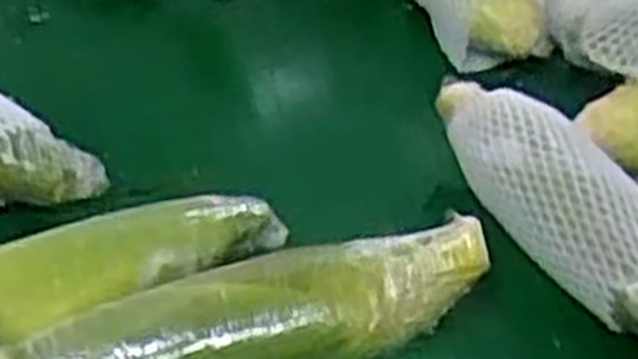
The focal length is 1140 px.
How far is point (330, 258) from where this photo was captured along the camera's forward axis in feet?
1.963

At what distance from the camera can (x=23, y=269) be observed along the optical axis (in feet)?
1.982

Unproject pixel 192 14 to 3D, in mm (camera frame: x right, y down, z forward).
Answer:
(-111, -144, 1010)

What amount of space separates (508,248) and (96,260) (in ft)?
0.780

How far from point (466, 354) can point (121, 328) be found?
0.198 m

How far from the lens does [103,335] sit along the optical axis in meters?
0.572

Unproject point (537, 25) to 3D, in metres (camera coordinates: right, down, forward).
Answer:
(0.163, -0.115, 0.853)

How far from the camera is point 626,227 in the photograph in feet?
2.105

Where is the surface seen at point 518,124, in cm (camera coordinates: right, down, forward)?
(12.5, -3.4, 70.9)

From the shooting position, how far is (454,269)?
0.600m

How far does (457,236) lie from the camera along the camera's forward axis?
0.606 meters

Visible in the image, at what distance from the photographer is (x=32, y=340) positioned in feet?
1.863

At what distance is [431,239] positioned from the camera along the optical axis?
60.5 centimetres

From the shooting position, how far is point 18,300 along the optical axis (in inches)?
23.37
